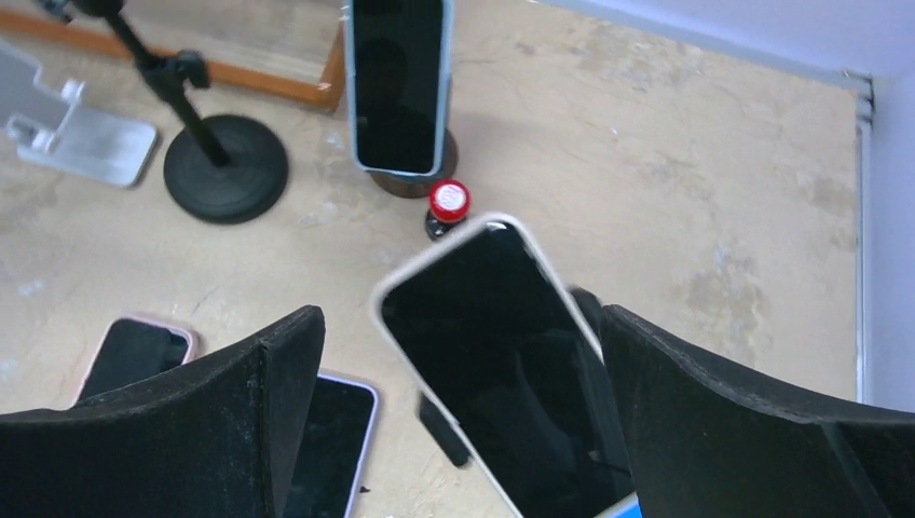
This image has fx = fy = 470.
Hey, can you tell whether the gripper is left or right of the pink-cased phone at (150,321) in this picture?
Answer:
Right
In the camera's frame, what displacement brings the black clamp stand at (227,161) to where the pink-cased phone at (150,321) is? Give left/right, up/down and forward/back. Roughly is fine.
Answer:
Left 0.05 m, down 0.14 m and back 0.03 m
